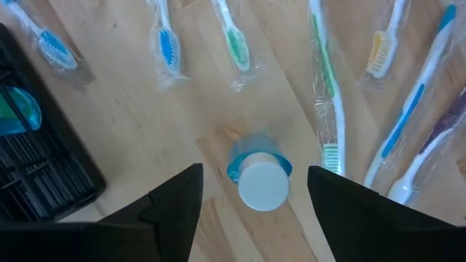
If the white cap at [263, 182] were pushed straight away from the blue toothbrush at [55, 51], which way would it move from the camera's view, left or right?
Options: left | right
right
Rotating the picture 90 degrees counterclockwise, which would sit farther left, the blue toothbrush at [55, 51] or the white cap at [263, 182]?
Options: the white cap | the blue toothbrush
the blue toothbrush
Would choosing the white cap at [263, 182] be an error if the request was for whichever of the white cap at [263, 182] and the blue toothbrush at [55, 51] is further left in the image?
Options: yes | no
yes
If you crop this photo a little at a time from the bottom edge, which of the green toothbrush at [237, 44] or the white cap at [263, 182] gets cut off first?
Options: the green toothbrush | the white cap
the white cap
